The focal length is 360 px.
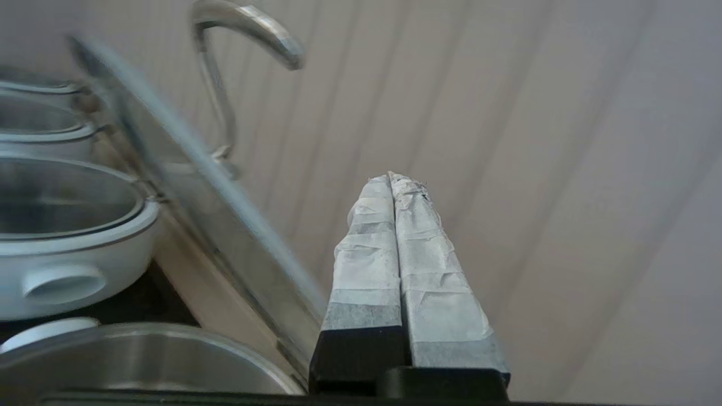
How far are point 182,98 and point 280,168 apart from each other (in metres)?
0.335

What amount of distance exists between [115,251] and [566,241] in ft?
1.886

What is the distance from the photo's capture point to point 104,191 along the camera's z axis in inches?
26.35

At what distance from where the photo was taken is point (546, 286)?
30.2 cm

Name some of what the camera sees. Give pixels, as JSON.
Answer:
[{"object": "lid", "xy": [225, 213]}]

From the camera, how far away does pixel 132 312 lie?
0.539m

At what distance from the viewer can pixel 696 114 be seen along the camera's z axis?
0.786 feet

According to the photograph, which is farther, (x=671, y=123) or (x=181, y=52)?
(x=181, y=52)

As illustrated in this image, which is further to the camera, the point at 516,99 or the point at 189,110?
the point at 189,110

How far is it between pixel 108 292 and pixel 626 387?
628mm

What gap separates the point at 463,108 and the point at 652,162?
6.13 inches

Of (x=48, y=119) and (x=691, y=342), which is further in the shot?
(x=48, y=119)

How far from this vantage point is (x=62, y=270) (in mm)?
449

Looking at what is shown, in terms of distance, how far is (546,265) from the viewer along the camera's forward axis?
0.301 meters

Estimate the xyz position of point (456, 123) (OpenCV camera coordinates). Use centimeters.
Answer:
(9.1, -8.1, 34.8)

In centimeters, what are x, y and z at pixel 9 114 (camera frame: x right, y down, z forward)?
(-87.1, -23.0, 86.9)

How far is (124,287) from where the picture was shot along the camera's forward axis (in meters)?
0.552

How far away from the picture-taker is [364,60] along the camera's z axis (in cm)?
41.8
